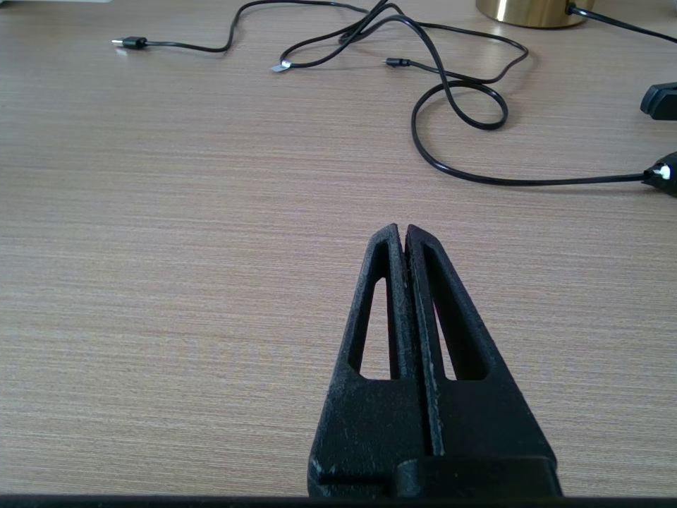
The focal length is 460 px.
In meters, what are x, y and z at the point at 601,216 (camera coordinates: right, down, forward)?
(0.164, -0.023, 0.271)

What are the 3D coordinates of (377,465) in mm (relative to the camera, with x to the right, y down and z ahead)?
(6, 30, 64)

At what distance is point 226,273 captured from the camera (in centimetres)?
25.7

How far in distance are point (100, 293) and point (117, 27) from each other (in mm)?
362

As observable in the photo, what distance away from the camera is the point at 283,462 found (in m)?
0.186

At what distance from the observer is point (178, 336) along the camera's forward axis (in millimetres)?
230

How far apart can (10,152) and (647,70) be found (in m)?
0.531

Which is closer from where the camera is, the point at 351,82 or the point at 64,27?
the point at 351,82

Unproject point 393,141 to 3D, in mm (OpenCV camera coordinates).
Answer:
(41, -82, 332)

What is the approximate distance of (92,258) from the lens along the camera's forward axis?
0.274 meters

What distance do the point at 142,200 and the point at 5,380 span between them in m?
0.133

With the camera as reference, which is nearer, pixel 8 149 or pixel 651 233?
pixel 651 233

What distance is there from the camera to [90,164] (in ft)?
1.114

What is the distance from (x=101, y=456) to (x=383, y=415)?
17.1 centimetres

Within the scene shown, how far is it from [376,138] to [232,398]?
0.698ft

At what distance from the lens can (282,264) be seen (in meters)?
0.259

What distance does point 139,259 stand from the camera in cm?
27.0

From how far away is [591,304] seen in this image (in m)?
0.229

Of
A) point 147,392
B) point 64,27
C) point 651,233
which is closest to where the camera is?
point 147,392

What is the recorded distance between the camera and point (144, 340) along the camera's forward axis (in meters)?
0.229

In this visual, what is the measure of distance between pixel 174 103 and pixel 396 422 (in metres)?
0.379

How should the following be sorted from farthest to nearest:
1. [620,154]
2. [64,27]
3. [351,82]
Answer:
[64,27], [351,82], [620,154]
